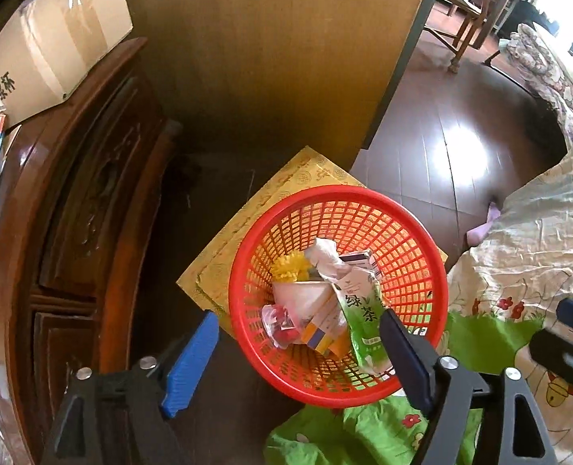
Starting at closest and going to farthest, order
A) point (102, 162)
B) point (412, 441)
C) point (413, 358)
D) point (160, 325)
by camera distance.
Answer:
point (413, 358), point (412, 441), point (102, 162), point (160, 325)

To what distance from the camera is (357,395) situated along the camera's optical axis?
17.6 cm

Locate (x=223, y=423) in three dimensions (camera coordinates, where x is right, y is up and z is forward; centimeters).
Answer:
(-15.7, -44.5, 44.1)

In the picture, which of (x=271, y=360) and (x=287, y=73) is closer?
(x=271, y=360)

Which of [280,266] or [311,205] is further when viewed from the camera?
[280,266]

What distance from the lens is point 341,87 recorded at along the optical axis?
38.4cm

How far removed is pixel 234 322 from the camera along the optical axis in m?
0.195

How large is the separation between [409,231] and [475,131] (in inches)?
35.87

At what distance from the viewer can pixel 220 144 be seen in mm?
602

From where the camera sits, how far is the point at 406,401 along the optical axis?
9.78 inches

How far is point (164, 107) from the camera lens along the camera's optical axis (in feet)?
1.556

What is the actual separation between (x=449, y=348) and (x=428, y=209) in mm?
427

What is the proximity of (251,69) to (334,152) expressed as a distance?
28.6 centimetres

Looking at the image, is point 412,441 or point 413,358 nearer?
point 413,358

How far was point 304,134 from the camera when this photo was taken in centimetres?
52.9

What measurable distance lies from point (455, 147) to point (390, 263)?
71.5cm

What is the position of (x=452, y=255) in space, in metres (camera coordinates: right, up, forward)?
(0.451, -0.057, 0.564)

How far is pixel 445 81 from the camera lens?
0.831 m

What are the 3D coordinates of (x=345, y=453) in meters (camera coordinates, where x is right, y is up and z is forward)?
(0.070, -0.274, 0.208)

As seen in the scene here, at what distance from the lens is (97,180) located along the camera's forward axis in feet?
0.846

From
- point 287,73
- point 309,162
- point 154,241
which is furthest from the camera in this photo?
point 154,241

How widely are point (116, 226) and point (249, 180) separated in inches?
14.67

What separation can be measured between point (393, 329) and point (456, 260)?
24.82 inches
